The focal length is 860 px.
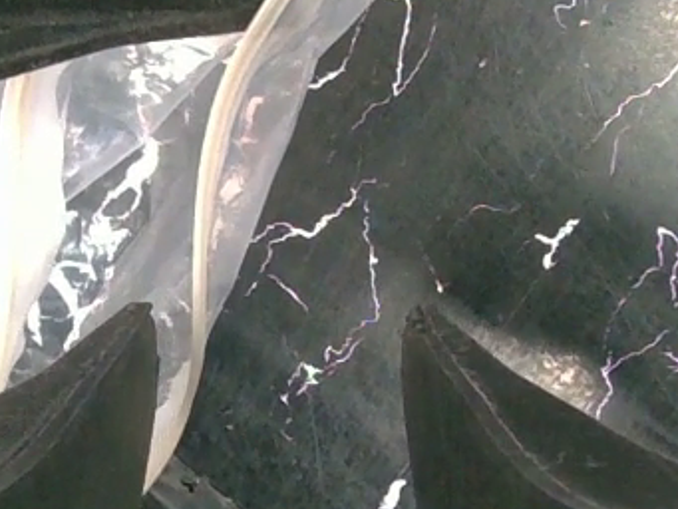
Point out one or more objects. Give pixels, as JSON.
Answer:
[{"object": "zipper", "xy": [209, 166]}]

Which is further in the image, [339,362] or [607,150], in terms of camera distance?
[339,362]

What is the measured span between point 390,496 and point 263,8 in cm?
19.3

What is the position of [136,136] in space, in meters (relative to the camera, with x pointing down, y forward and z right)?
(-0.040, 0.286, -0.069)

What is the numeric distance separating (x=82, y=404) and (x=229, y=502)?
0.21m

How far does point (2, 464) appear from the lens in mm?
79

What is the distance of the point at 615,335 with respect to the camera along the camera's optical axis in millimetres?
244

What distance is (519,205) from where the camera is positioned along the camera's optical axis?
0.25 m

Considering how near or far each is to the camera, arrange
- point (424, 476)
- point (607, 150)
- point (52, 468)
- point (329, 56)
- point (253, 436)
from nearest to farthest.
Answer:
1. point (52, 468)
2. point (424, 476)
3. point (607, 150)
4. point (329, 56)
5. point (253, 436)

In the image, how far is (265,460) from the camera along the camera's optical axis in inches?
11.17

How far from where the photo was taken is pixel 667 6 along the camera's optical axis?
0.750ft

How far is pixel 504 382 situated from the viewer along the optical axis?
0.11 m

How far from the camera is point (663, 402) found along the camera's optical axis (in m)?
0.24

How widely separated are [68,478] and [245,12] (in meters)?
0.06

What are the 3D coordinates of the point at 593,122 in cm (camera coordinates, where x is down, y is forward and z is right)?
(-3.6, 23.8, 6.9)

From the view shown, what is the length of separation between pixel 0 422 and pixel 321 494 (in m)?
0.20

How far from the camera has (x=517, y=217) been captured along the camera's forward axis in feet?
0.81

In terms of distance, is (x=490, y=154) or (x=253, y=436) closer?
(x=490, y=154)
